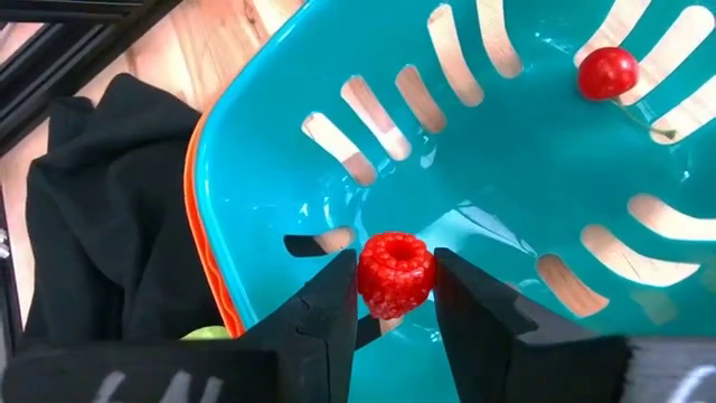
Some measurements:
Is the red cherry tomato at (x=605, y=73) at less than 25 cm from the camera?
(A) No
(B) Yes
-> B
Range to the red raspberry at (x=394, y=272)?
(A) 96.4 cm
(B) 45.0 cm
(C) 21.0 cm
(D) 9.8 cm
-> D
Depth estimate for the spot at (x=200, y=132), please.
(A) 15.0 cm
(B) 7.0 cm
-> A
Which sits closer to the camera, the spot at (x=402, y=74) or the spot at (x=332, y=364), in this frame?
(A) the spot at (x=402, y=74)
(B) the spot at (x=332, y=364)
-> B
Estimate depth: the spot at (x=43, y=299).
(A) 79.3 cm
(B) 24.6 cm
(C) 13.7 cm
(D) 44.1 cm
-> B
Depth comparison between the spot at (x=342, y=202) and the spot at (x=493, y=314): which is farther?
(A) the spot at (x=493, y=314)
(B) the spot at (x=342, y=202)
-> B
